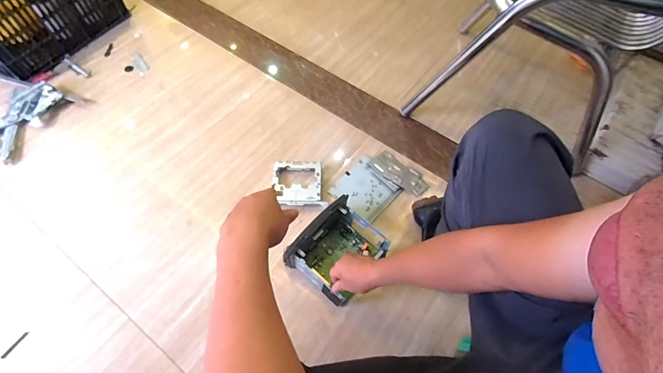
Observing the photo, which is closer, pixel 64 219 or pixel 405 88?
pixel 64 219

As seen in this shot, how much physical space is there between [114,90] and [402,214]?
1.040 meters

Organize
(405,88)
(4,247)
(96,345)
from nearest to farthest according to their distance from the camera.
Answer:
1. (96,345)
2. (4,247)
3. (405,88)

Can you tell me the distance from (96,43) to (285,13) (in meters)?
0.750

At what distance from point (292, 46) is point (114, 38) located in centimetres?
67.2

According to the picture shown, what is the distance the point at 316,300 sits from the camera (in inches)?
32.20

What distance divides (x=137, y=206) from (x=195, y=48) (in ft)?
2.179

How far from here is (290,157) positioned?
104.4 cm

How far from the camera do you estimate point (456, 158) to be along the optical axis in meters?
0.580

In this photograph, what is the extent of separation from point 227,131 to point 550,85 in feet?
4.009

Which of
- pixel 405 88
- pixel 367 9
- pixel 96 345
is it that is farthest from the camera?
pixel 367 9

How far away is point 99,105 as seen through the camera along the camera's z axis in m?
1.111

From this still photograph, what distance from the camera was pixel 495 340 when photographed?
48.3cm

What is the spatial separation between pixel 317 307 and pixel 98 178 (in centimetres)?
71.7

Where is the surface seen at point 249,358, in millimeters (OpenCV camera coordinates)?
(-70, 148, 290)

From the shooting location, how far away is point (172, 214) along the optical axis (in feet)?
3.026

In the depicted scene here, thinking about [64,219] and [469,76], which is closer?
[64,219]

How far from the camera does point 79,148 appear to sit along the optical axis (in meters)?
1.006

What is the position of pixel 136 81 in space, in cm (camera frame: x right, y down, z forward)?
(-67.6, -36.2, 116.9)

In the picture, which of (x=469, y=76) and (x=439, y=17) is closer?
(x=469, y=76)

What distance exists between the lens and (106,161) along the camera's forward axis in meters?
0.983

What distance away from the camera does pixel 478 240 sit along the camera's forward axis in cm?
45.7

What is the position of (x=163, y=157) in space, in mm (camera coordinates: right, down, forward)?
(-508, -89, 1022)
